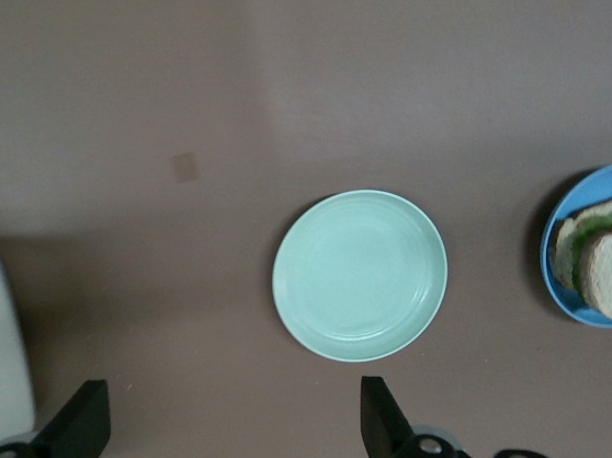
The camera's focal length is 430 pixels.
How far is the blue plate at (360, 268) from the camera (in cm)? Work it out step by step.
Real size: about 20.1 cm
Opposite edges: (273, 276), (446, 276)
Apparent size = 446 - 273 = 173 px
Distance from the camera = focal length * real size / apparent size = 430 * 20.1 / 173 = 50.0 cm
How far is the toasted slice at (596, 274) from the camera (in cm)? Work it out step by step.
Real size: about 8.2 cm
Opposite edges: (596, 237), (596, 309)
Apparent size = 309 - 237 = 72 px
Distance from the camera = focal length * real size / apparent size = 430 * 8.2 / 72 = 49.0 cm
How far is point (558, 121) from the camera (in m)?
0.488
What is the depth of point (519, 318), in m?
0.526
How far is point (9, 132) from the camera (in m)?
0.441
